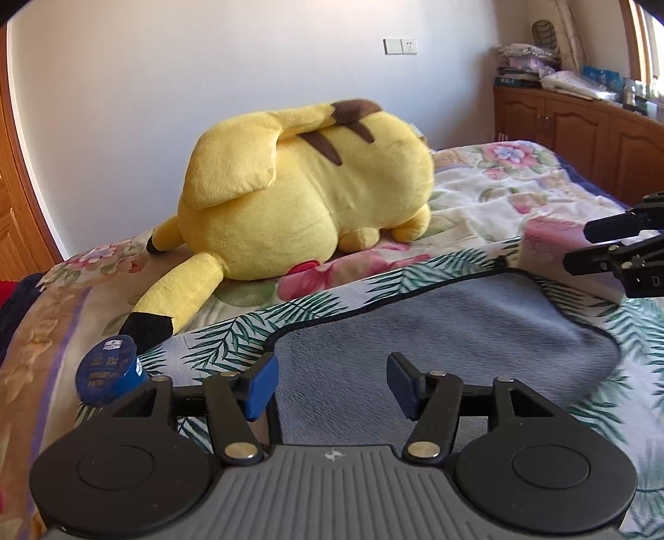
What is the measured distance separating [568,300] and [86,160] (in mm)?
1723

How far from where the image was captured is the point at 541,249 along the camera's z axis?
0.974 ft

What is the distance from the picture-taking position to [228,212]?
35.4cm

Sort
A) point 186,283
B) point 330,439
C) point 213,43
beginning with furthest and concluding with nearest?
1. point 213,43
2. point 186,283
3. point 330,439

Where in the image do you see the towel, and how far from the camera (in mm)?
[436, 324], 266 mm

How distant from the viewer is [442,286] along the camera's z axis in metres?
0.319

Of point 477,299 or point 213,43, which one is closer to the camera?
point 477,299

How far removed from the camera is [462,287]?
11.96 inches

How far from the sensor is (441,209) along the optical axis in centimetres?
53.3

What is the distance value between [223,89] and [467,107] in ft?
4.114

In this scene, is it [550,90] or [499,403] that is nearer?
[499,403]

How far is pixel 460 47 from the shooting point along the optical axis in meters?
1.232

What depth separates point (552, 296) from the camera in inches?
11.07

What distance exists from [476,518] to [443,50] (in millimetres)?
1776

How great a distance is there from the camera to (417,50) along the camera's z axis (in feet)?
3.997

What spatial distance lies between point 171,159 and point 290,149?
3.652ft

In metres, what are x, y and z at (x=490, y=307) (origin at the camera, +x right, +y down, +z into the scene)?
(0.152, 0.035, 0.269)

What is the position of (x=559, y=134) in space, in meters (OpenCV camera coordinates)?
(1.078, -0.668, 1.078)
